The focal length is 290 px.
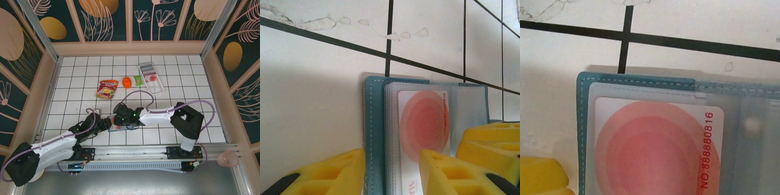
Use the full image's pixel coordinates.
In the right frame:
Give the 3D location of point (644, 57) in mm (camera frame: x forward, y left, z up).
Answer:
(125, 2, 17)

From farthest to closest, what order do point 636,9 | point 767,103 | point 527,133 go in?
point 527,133
point 636,9
point 767,103

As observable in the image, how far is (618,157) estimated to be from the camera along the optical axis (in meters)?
0.117

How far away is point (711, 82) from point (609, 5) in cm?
5.9

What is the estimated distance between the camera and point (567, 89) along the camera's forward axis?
0.487 ft

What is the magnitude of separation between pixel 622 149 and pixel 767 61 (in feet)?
0.208

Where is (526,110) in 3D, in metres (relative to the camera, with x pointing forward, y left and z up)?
(0.165, 0.068, -0.007)

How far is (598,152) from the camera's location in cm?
12.3

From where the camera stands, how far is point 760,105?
0.096 meters

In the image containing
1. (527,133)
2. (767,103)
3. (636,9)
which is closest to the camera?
(767,103)

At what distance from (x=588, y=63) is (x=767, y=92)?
83 millimetres

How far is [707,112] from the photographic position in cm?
9.8

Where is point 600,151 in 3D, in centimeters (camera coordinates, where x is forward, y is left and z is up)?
(12.2, 2.0, -2.3)

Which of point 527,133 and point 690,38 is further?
point 527,133

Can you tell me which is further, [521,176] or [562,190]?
[521,176]

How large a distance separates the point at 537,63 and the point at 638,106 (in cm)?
7.5

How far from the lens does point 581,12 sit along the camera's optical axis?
0.142m

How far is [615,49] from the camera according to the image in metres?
0.133

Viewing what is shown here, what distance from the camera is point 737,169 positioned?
9.7cm

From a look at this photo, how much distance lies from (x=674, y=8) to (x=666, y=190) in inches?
2.78

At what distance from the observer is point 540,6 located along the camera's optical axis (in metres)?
0.156

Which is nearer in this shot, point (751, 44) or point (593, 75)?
point (751, 44)

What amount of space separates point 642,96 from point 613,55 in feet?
0.103
